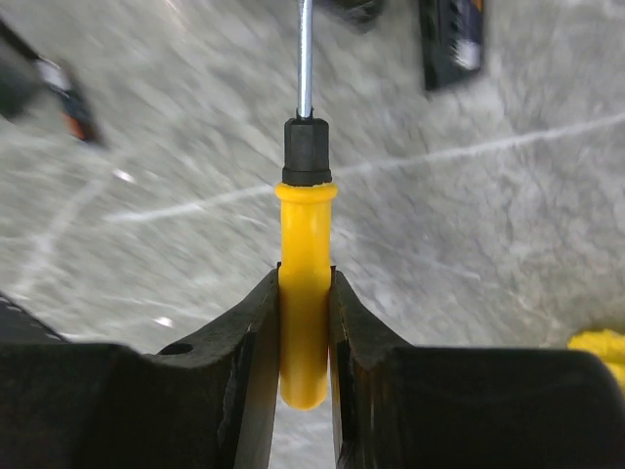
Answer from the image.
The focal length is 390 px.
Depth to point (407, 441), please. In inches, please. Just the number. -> 1.2
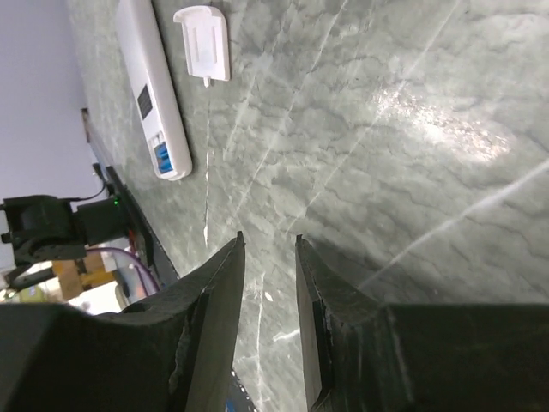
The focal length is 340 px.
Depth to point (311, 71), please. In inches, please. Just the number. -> 5.0
